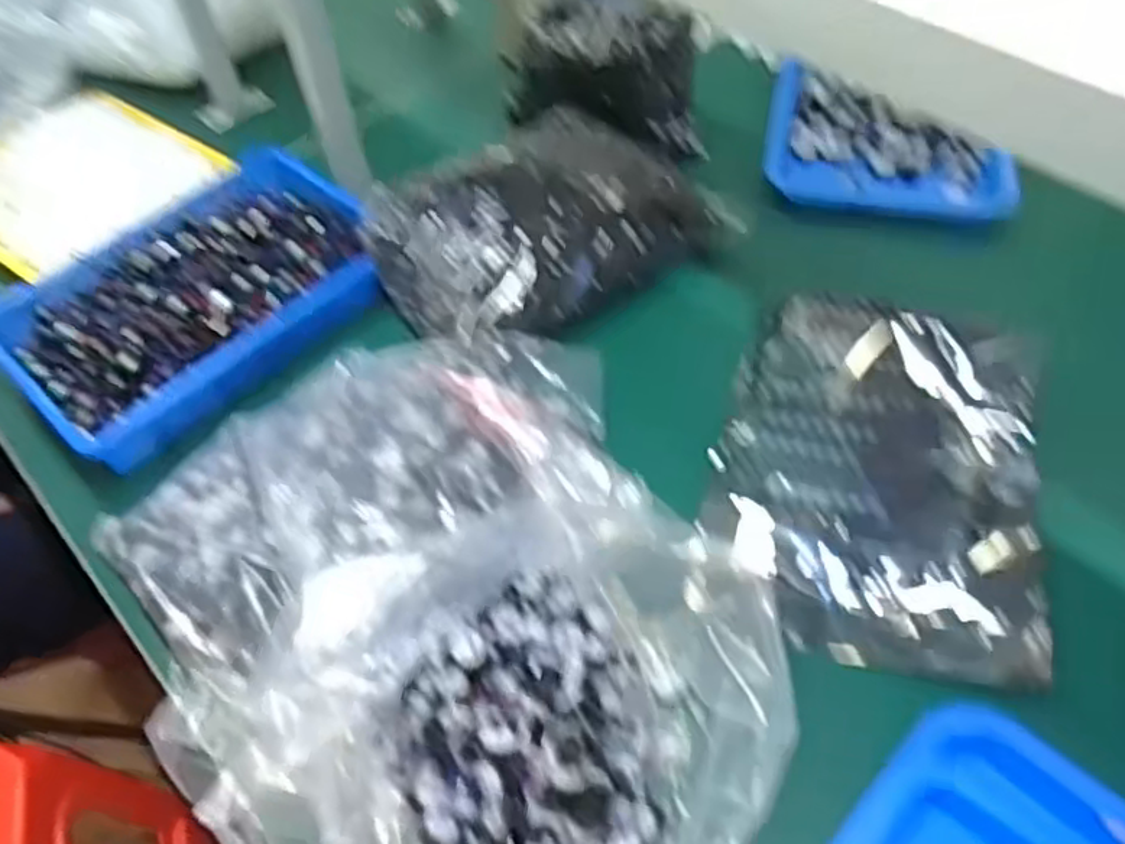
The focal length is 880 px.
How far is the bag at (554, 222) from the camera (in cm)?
89.2
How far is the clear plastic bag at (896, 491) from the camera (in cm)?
73.0
